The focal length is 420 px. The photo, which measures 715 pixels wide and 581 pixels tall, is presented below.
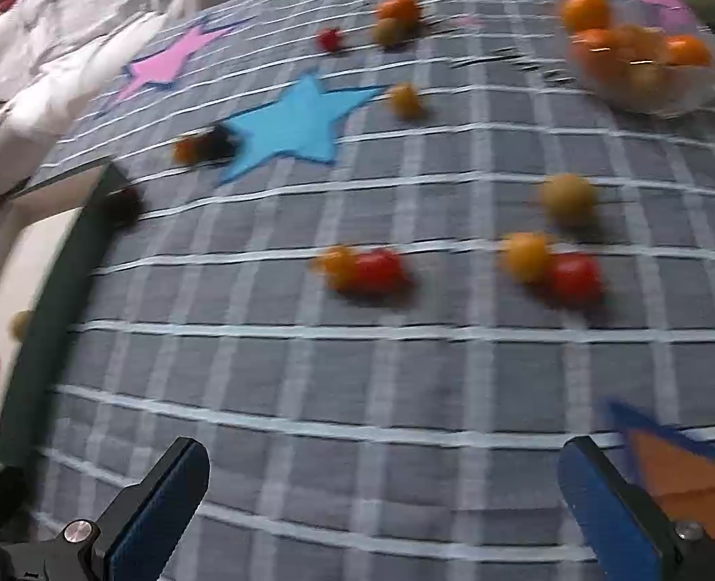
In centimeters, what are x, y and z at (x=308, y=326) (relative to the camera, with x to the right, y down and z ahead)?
(-2.2, 1.6, 18.5)

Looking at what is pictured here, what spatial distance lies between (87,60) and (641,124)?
1.529m

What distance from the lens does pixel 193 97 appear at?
346 mm

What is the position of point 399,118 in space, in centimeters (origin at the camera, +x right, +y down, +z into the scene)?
(2.5, -10.7, 24.3)

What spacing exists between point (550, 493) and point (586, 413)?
0.033 meters

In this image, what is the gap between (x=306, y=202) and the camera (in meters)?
0.225

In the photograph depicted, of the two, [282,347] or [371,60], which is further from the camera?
[371,60]

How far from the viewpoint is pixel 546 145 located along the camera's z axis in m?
0.203

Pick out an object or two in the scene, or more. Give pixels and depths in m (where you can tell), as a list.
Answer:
- checked cloth (426, 374): 0.159 m
- clear bowl (655, 84)

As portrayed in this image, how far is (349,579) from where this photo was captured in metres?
0.126

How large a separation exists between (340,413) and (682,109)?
0.255 meters

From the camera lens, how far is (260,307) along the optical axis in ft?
0.650

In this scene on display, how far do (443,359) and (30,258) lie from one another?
0.378m

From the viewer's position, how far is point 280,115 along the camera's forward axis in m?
0.280

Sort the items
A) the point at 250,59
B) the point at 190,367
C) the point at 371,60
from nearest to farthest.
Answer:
the point at 190,367 → the point at 371,60 → the point at 250,59

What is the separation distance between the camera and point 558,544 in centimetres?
11.3

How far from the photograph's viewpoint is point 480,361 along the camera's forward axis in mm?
156

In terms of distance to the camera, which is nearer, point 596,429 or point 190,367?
point 596,429
